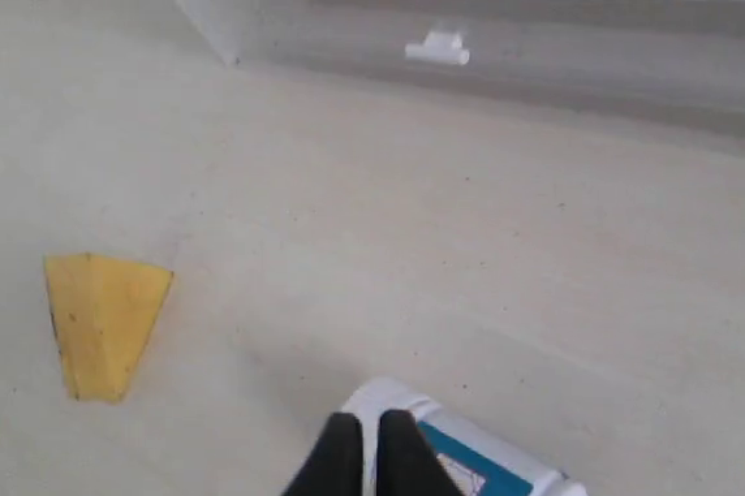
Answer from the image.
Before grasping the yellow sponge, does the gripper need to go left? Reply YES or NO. YES
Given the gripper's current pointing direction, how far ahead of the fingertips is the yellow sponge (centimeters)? 16.8 centimeters
